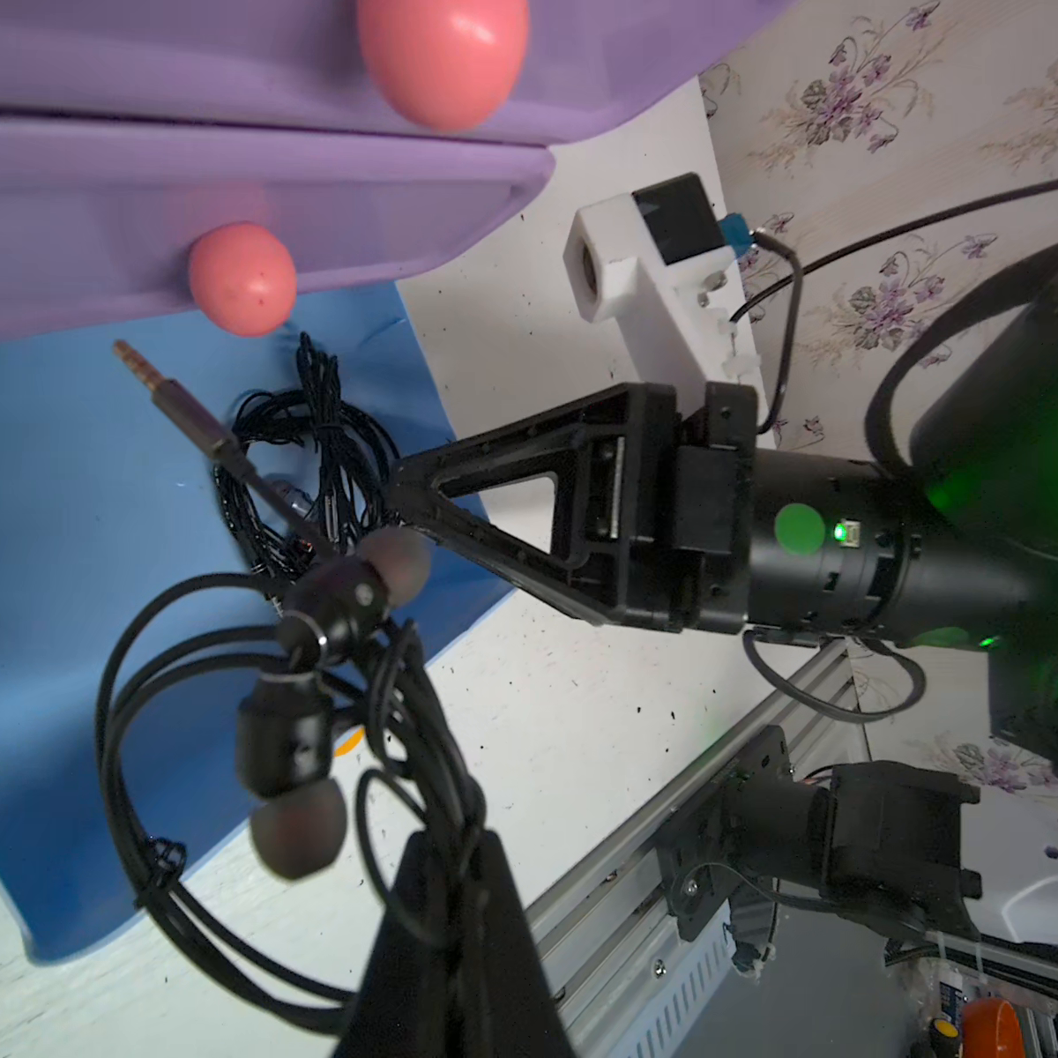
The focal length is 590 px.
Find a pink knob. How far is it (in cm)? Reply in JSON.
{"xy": [441, 49], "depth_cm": 7.4}
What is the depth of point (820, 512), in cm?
17.8
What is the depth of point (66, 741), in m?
0.195
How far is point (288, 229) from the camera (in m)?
0.135
